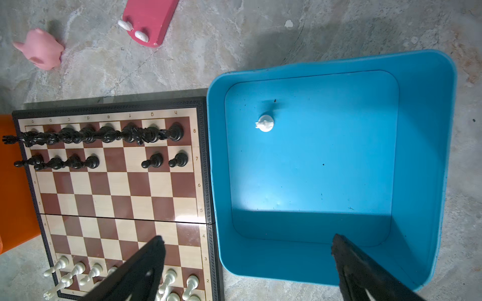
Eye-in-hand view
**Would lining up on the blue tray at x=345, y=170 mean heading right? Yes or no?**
Yes

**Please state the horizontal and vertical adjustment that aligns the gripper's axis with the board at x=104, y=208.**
Left: 198 mm, then down: 89 mm

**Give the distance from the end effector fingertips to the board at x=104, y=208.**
247 mm

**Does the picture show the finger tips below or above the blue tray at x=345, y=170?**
Below

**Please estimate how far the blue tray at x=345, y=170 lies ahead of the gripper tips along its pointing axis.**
97 mm

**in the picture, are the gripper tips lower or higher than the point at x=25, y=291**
Higher

